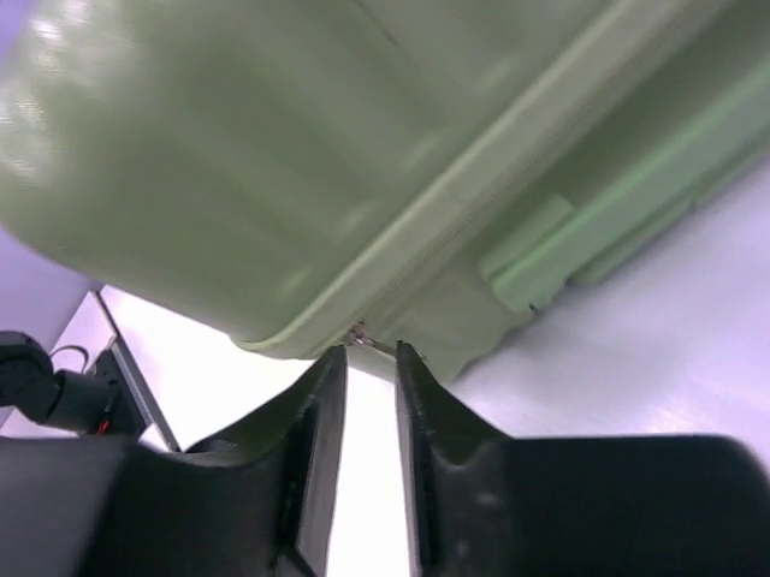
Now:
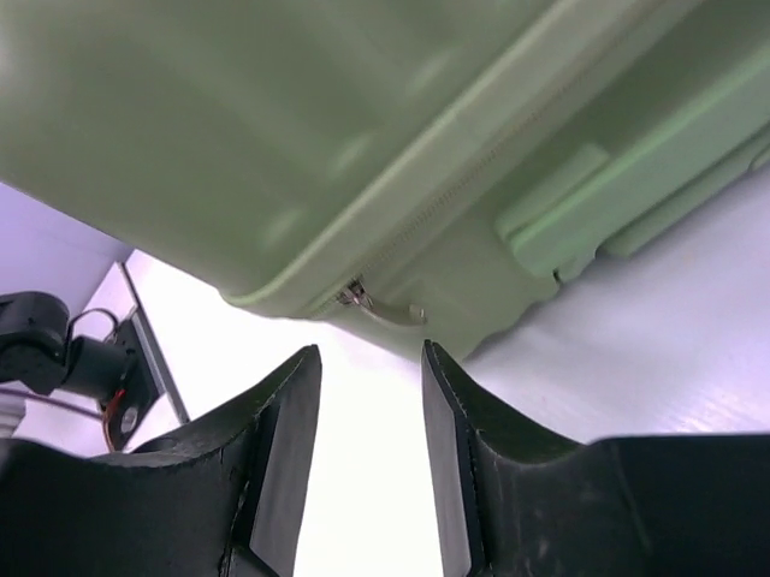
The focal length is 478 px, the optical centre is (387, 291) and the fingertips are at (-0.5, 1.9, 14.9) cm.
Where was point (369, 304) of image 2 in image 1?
[370, 343]
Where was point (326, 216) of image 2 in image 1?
[332, 272]
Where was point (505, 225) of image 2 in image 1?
[486, 268]
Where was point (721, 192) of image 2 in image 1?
[673, 224]
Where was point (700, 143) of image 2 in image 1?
[652, 194]
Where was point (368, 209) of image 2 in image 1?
[369, 264]
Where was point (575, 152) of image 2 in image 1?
[543, 201]
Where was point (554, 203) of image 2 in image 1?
[529, 250]
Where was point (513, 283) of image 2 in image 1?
[492, 315]
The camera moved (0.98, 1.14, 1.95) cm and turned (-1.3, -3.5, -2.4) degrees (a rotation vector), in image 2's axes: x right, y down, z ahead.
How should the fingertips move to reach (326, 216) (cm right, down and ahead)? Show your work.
In image 1: (332, 272)
Lens distortion: small
With the camera's turn undone = (332, 272) rotated by (1.3, 3.5, 2.4) degrees = (362, 260)
Parallax in y = 260 - 216 = 44 px
Pixels from centre = 260 - 291 = -31 px
Depth = (focal length * move down - pixels from centre * move ahead) / parallax = (478 * 1.14 - (-31) * 1.95) / 44 = (544.92 - (-60.45)) / 44 = 605.37 / 44 = 13.8 cm
Right of the camera = (x - centre x) * depth / focal length = (326 - 387) * 13.8 / 478 = -1.8 cm
Down from the camera = (y - centre y) * depth / focal length = (216 - 291) * 13.8 / 478 = -2.2 cm
From the fingertips = (right, down, depth) - fingertips = (-1.8, -2.2, 13.8) - (-0.5, 1.9, 14.9) = (-1.3, -4.1, -1.1) cm
Between the fingers? no
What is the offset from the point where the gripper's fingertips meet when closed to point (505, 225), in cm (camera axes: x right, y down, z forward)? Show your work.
In image 1: (486, 268)
Lens distortion: small
With the camera's turn undone = (486, 268) rotated by (1.3, 3.5, 2.4) degrees = (518, 262)
Parallax in y = 262 - 225 = 37 px
Pixels from centre = 262 - 291 = -29 px
Depth = (focal length * move down - pixels from centre * move ahead) / parallax = (478 * 1.14 - (-29) * 1.95) / 37 = (544.92 - (-56.55)) / 37 = 601.47 / 37 = 16.3 cm
Right of the camera = (x - centre x) * depth / focal length = (505 - 387) * 16.3 / 478 = 4.0 cm
Down from the camera = (y - centre y) * depth / focal length = (225 - 291) * 16.3 / 478 = -2.3 cm
From the fingertips = (right, down, depth) - fingertips = (4.0, -2.3, 16.3) - (-0.5, 1.9, 14.9) = (4.5, -4.2, 1.4) cm
Between the fingers? no
